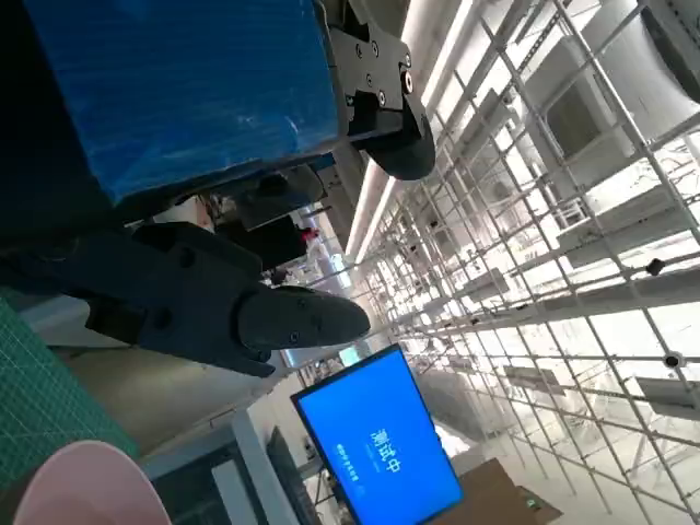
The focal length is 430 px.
pixel 77,364 z distance from camera: 158.1 cm
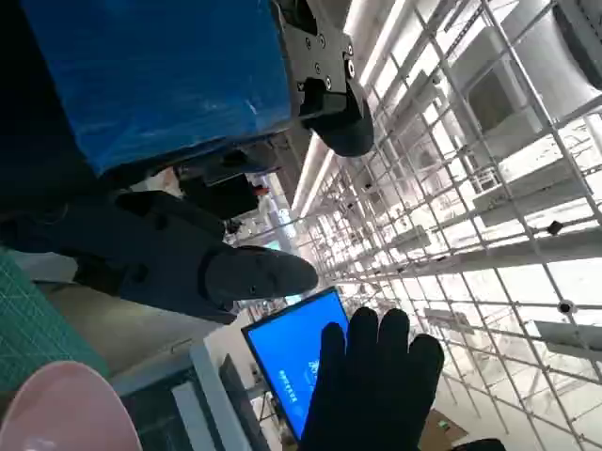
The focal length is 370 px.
pixel 158,378 z distance from camera: 109.3 cm
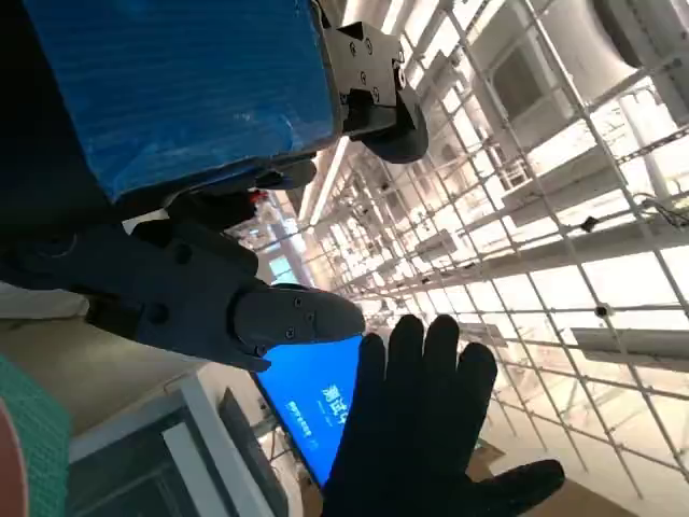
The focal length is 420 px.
pixel 61,420 z distance from camera: 49.9 cm
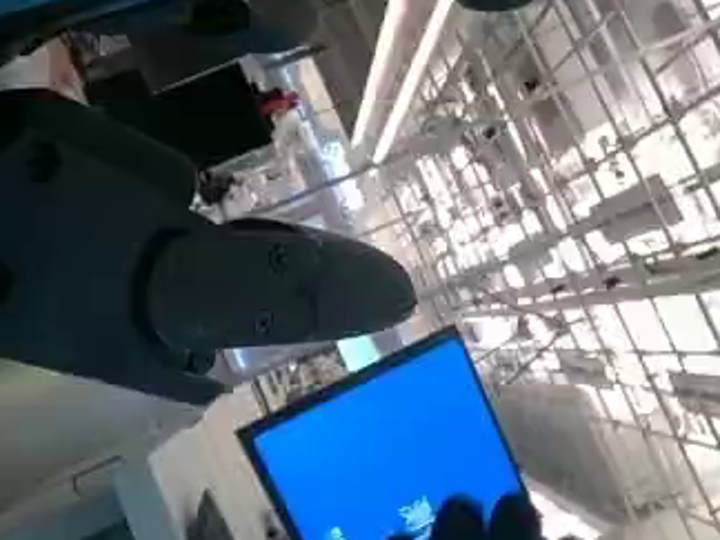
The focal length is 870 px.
pixel 421,421 z distance from camera: 119.4 cm
